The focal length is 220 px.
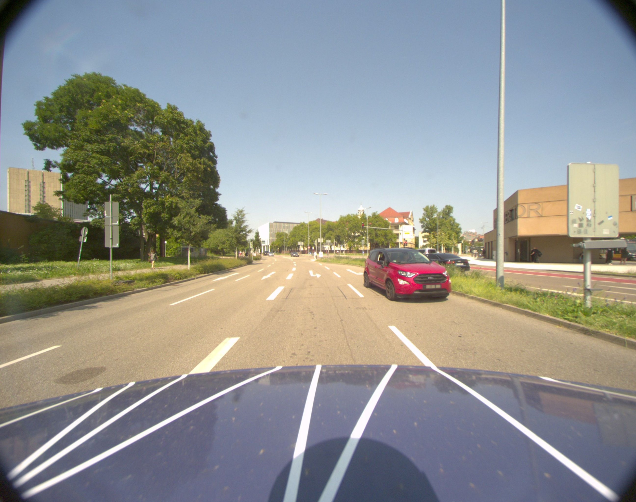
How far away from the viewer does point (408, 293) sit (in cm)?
635

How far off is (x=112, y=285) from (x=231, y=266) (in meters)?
12.9

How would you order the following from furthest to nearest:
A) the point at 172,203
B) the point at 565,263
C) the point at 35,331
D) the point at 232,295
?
the point at 565,263, the point at 172,203, the point at 232,295, the point at 35,331

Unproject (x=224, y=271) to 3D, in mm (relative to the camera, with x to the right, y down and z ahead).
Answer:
(-8318, 1540, 19511)

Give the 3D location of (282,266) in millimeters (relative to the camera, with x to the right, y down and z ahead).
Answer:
(-4181, 1446, 25469)

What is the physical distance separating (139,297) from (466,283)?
12.5m

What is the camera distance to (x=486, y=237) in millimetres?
40141

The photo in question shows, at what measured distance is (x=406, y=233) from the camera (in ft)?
131

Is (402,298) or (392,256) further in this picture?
(392,256)

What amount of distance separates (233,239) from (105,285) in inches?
691

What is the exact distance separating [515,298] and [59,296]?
1355cm

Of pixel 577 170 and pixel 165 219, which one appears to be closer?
pixel 577 170

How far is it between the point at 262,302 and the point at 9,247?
26.4 meters

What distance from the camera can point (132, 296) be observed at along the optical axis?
921 cm

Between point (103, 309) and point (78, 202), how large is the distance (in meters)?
26.2

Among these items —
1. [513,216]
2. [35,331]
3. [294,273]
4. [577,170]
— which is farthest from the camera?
[513,216]

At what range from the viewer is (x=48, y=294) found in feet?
22.8

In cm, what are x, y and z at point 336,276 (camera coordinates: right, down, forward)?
(110, 148, 1467)

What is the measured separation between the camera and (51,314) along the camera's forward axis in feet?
21.0

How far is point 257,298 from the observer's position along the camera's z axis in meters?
8.34

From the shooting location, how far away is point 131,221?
2123cm

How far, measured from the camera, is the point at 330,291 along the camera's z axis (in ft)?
30.6

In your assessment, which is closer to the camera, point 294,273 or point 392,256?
point 392,256
